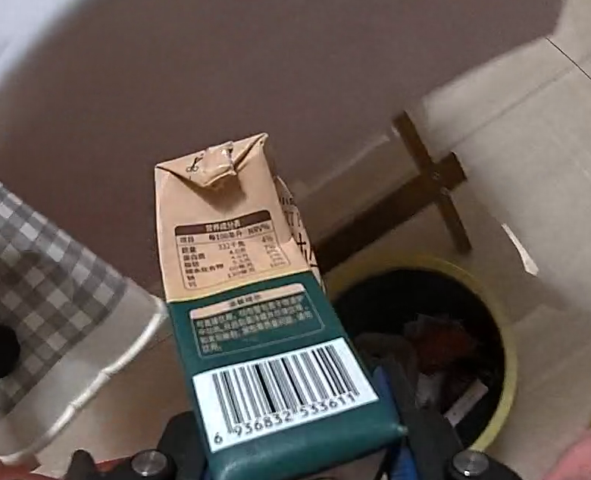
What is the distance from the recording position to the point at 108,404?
2.981 feet

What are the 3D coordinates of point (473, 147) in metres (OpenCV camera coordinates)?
(0.296, -0.156, 0.727)

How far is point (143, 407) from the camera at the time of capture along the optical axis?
86.7 cm

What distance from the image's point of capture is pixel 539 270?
619mm

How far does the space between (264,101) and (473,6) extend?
0.110 m

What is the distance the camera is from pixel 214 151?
0.436 ft

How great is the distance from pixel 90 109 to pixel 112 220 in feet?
0.219

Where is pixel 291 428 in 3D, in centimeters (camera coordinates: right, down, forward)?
(-0.1, 3.4, 8.0)

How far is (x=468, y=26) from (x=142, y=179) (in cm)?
17.2

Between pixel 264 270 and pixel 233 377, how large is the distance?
0.033 m

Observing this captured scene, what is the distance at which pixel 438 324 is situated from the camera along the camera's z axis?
0.554m

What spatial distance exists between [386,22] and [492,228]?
0.562 m

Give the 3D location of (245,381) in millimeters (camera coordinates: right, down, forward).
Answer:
(-10, 28, 89)

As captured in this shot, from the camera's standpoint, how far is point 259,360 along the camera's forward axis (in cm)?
9.4

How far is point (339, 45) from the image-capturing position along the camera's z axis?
0.184 meters

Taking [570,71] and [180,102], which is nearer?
[180,102]

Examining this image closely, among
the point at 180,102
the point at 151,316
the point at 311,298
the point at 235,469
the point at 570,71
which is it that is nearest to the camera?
the point at 235,469

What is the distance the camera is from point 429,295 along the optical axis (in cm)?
52.8

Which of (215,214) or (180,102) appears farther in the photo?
(180,102)

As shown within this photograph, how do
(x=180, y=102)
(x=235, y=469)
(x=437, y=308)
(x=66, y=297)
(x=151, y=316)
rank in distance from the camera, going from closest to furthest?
(x=235, y=469) < (x=66, y=297) < (x=151, y=316) < (x=180, y=102) < (x=437, y=308)

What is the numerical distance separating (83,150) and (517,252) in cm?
63.3

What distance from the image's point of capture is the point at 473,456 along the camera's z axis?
0.244ft
